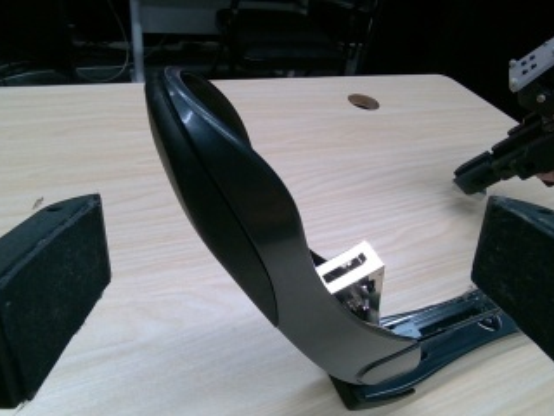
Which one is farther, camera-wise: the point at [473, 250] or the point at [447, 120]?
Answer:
the point at [447, 120]
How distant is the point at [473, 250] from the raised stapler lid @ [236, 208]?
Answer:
roughly 14.4 in
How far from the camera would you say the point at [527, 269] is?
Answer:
roughly 3.2 in
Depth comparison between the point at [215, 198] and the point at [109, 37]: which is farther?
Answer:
the point at [109, 37]
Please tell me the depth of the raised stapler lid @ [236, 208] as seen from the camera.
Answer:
roughly 3.1 in
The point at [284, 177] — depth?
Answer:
roughly 16.2 in
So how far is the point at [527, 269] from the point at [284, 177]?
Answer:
roughly 13.2 in
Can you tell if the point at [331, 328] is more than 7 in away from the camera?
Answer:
no
